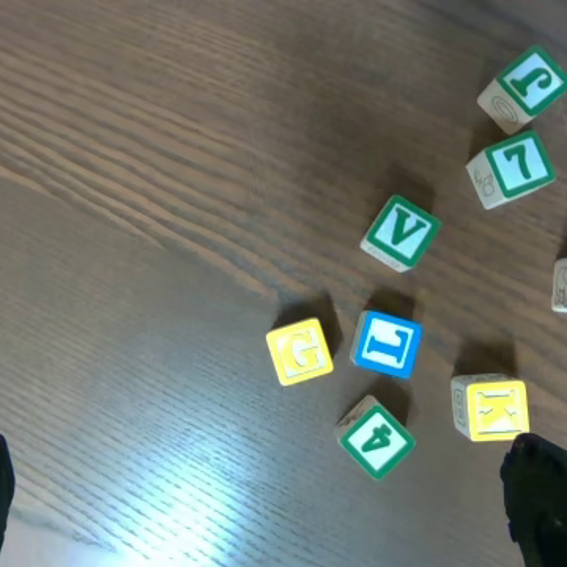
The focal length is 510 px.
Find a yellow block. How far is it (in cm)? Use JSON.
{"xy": [296, 340], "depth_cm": 27.6}
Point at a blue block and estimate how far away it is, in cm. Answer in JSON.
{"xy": [386, 339], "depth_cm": 27.2}
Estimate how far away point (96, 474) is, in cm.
31.3
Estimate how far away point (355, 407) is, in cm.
29.6
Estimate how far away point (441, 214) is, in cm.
30.2
